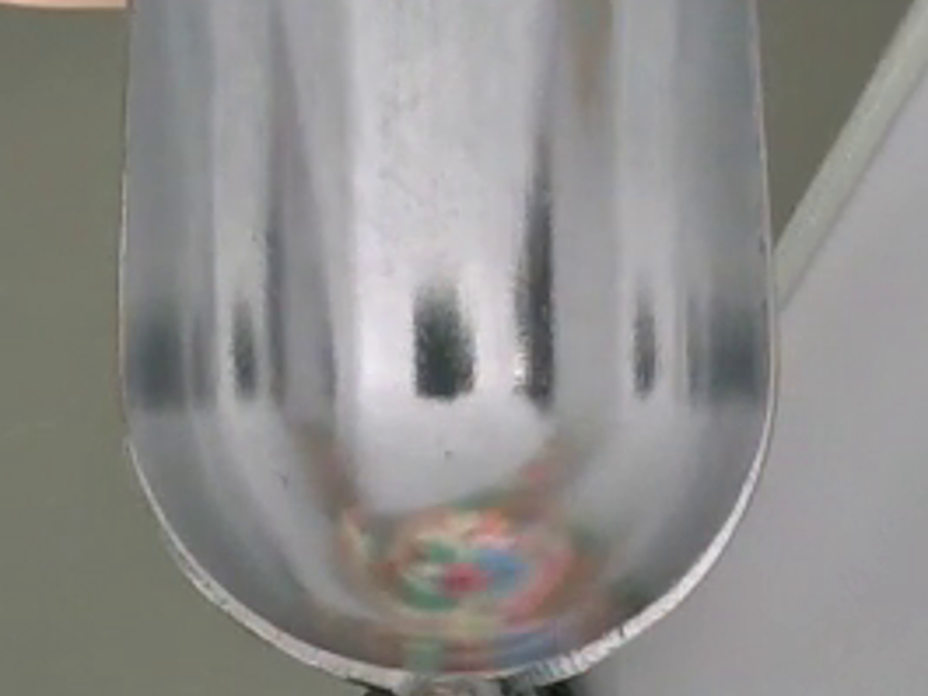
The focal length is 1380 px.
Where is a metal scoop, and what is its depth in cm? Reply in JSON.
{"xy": [453, 295], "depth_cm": 10.3}
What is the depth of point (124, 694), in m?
0.34
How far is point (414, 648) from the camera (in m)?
0.11
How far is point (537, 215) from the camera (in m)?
0.10
